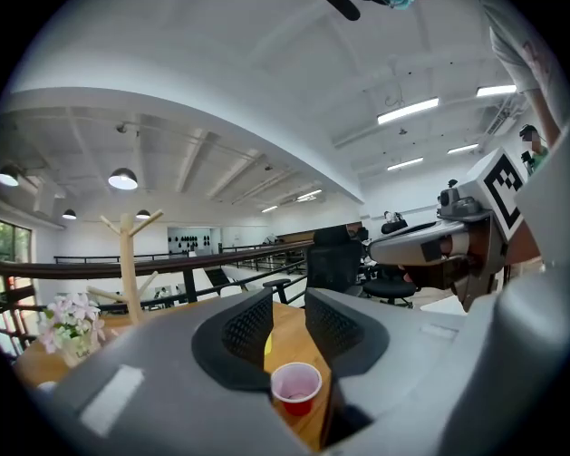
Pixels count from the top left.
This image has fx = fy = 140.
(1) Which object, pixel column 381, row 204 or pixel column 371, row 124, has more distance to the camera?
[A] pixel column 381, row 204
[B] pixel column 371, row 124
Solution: A
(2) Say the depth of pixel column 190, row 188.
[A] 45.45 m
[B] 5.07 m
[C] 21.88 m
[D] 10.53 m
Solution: B
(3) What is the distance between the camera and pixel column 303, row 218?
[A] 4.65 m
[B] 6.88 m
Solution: B
